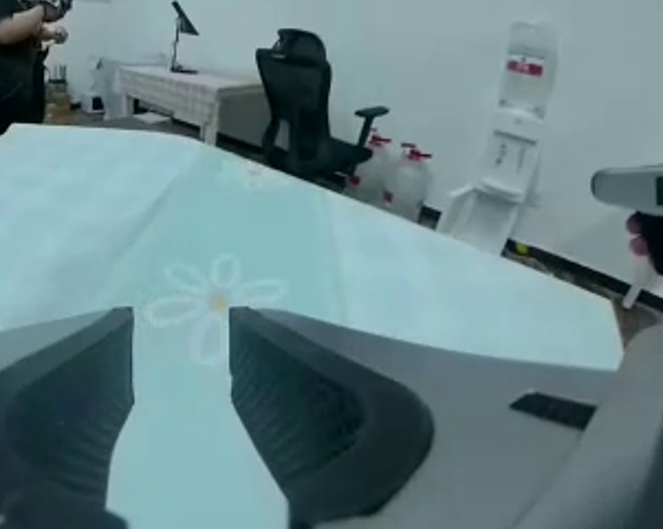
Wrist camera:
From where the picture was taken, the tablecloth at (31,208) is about 0.354 metres away.
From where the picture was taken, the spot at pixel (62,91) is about 2.498 metres away.
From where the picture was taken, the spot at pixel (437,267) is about 0.520 metres away.
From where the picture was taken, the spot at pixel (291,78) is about 1.445 metres away.
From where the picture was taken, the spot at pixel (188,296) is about 0.347 metres away.
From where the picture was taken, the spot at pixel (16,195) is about 0.363 metres away.
